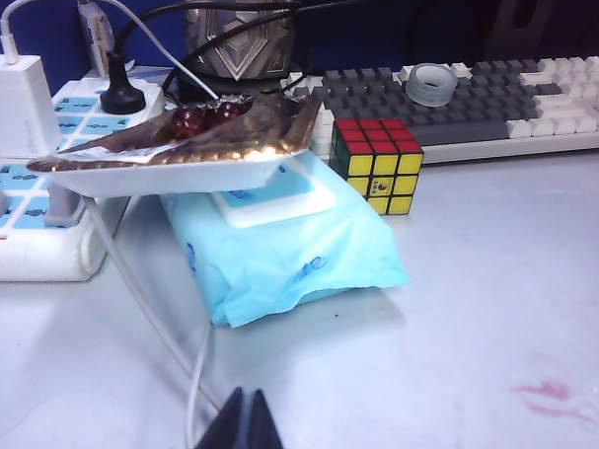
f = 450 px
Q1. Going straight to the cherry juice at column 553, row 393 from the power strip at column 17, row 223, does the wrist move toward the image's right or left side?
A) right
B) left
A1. A

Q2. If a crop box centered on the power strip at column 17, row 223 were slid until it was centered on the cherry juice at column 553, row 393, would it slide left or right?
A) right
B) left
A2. A

